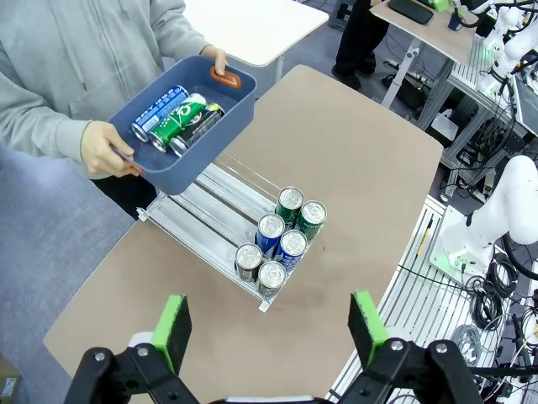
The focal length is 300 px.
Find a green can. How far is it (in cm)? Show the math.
Position in the image: (313, 215)
Edges: (299, 214), (321, 225)
Apparent span = √((321 - 299)² + (225 - 214)²) = 25 px
Real span ≈ 4.9 cm
Depth = focal length × real span / apparent span = 300 × 4.9 / 25 = 58.8 cm
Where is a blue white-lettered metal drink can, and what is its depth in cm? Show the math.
Position in the image: (292, 246)
Edges: (279, 242), (301, 256)
Apparent span = √((301 - 279)² + (256 - 242)²) = 26 px
Real span ≈ 5.1 cm
Depth = focal length × real span / apparent span = 300 × 5.1 / 26 = 58.8 cm
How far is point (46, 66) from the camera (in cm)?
42.1
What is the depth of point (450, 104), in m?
1.987
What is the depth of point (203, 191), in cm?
74.8
